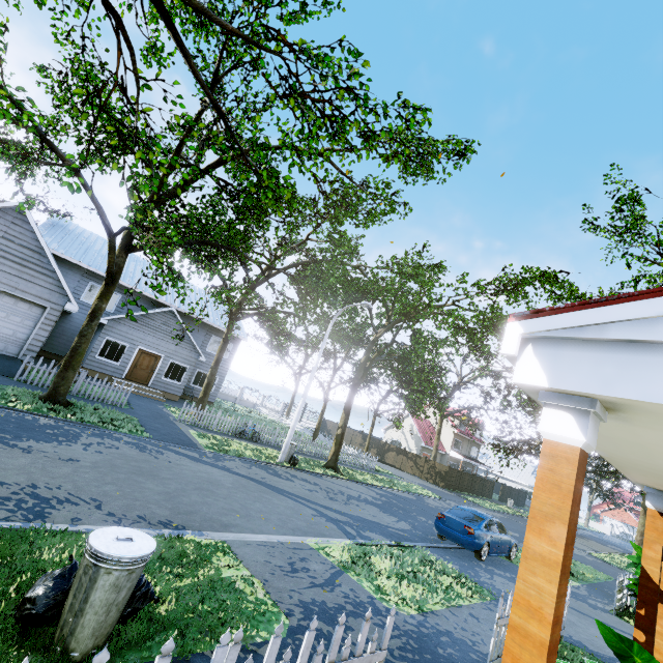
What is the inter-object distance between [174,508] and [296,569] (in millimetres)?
2982

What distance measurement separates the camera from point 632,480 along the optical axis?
3.24 meters

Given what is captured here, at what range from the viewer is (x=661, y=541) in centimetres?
313

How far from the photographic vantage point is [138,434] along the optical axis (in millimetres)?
12156

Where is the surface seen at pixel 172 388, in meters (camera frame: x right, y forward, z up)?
(-10.98, 22.89, -3.97)

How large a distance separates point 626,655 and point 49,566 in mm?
5796

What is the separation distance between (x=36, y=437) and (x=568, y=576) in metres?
11.1

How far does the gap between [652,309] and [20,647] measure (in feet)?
16.9

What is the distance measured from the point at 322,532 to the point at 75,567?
22.1ft

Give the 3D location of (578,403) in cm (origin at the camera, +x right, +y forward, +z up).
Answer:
(99, 132, -29)

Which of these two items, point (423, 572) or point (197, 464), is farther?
point (197, 464)

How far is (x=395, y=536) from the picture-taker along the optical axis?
11.2 metres

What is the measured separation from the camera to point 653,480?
2.77 metres

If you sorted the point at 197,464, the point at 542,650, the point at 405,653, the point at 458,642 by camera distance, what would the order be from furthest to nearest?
the point at 197,464
the point at 458,642
the point at 405,653
the point at 542,650

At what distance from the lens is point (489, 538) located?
1204 cm

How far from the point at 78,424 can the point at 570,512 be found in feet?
44.2

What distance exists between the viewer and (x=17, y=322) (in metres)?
14.3

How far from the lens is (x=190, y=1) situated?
15.5ft

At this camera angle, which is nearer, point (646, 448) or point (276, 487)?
point (646, 448)

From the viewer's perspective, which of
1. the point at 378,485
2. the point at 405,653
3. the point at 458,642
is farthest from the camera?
the point at 378,485

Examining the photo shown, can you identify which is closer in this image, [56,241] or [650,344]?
[650,344]

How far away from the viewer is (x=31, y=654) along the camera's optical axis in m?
3.00

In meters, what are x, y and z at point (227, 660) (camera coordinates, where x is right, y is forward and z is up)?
(-0.73, 2.33, -2.32)
